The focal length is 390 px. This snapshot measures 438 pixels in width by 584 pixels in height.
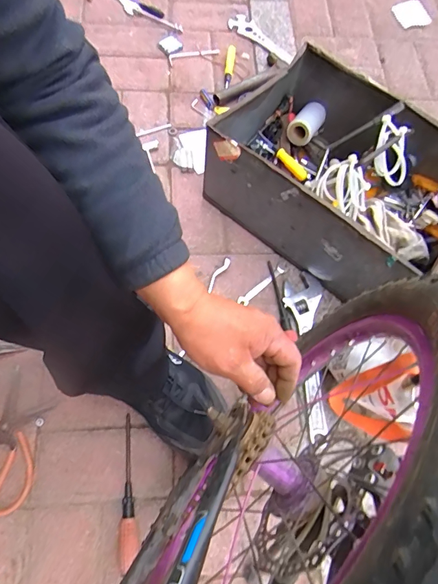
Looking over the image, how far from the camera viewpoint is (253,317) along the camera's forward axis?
356mm

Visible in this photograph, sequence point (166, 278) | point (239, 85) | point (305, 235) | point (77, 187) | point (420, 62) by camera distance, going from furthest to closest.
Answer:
1. point (420, 62)
2. point (239, 85)
3. point (305, 235)
4. point (166, 278)
5. point (77, 187)

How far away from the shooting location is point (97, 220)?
31.7 centimetres

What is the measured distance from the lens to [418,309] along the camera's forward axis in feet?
1.022

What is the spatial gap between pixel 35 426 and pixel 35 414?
0.058 feet

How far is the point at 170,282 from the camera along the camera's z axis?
0.344m

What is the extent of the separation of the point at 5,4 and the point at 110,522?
22.31 inches

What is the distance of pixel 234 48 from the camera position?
906 millimetres

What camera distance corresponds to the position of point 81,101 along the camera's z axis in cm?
30.1

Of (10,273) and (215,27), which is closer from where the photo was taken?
(10,273)

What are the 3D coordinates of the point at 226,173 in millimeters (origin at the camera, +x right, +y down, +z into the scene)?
(13, -196, 652)

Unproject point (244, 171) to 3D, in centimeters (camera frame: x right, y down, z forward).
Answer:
(4.1, -18.9, 62.2)

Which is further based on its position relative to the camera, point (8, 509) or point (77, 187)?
point (8, 509)

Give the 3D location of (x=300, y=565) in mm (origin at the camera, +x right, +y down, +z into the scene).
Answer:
(66, 221, 300)

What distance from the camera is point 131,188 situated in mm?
318

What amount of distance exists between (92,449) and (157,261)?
1.196ft

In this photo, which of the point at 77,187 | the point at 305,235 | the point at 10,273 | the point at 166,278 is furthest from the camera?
the point at 305,235

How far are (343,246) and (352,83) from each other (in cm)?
31.4

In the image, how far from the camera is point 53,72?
284mm

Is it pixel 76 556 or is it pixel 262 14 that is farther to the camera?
pixel 262 14

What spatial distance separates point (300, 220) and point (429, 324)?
1.211 ft

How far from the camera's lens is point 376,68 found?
3.066ft
